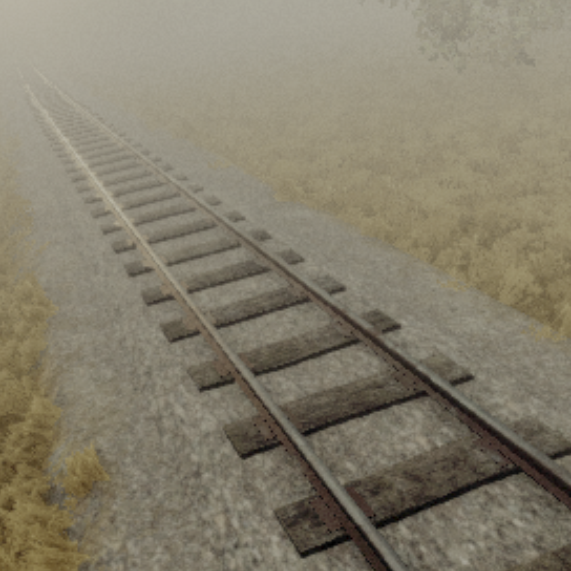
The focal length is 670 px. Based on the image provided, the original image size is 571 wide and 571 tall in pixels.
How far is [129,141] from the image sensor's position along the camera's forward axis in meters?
20.7

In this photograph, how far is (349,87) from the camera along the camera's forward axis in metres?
26.3

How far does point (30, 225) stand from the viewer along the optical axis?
14.5 m

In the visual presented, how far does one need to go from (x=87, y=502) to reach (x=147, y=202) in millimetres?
8609

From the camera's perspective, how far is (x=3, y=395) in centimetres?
787

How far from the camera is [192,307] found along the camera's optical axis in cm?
900

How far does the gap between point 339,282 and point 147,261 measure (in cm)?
332

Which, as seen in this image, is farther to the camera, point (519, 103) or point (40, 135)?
point (40, 135)

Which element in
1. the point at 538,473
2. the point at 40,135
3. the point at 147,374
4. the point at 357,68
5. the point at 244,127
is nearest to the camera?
the point at 538,473

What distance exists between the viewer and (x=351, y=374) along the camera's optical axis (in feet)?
25.3

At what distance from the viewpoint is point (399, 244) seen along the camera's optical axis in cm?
1134

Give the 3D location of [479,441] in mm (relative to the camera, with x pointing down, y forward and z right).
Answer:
(1244, 6534, 1566)

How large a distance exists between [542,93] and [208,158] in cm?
976

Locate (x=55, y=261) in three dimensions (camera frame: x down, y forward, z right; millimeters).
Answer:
(-452, 12214, -4334)

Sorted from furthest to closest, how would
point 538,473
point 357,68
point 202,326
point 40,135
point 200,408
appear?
point 357,68 > point 40,135 > point 202,326 > point 200,408 > point 538,473

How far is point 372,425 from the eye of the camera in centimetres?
695

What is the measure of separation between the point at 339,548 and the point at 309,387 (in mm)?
2114

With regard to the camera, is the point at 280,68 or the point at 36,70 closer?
the point at 280,68

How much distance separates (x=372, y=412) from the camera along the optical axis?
710 centimetres

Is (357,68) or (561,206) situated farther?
(357,68)

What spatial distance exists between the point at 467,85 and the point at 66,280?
55.9ft

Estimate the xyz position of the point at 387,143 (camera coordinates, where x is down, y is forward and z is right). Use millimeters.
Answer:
(-3394, 16062, 2284)

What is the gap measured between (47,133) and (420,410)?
2125 cm
